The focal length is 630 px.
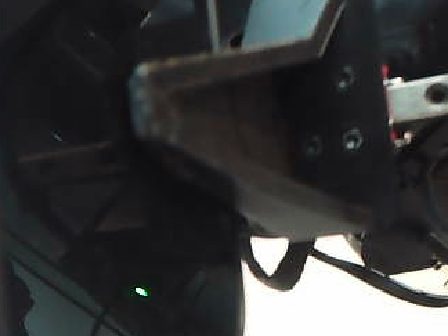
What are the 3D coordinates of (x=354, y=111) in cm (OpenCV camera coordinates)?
(3.1, -1.3, 14.7)

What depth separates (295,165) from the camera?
15.1 centimetres

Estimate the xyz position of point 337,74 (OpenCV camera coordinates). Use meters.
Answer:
(0.027, -0.022, 0.148)

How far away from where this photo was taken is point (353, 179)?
0.148 m

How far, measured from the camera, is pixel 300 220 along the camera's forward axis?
0.139 meters

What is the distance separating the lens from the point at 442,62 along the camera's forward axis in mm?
226

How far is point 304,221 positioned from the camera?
0.459 ft

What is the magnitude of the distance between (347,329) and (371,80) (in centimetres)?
73.9

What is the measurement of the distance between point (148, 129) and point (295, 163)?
0.052 metres

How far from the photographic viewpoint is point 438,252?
258 millimetres

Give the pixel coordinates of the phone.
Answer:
(62,163)

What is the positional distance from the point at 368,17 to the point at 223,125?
46mm

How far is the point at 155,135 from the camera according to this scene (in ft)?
0.362

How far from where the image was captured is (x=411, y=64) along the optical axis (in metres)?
0.227
